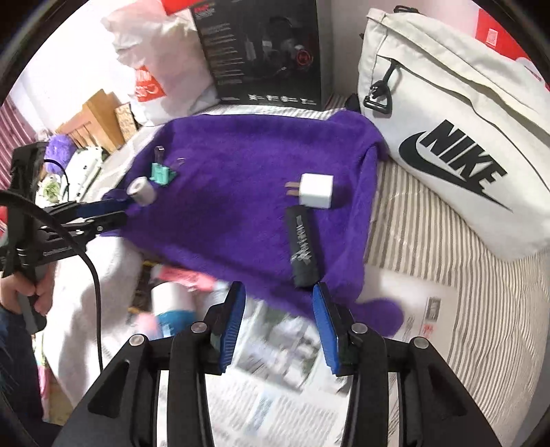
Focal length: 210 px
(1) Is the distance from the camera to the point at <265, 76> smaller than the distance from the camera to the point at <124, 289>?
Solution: No.
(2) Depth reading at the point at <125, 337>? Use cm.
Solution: 16.5
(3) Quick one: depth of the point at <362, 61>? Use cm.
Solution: 17.6
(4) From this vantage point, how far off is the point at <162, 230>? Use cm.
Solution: 22.2
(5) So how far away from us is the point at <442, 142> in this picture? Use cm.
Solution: 14.7
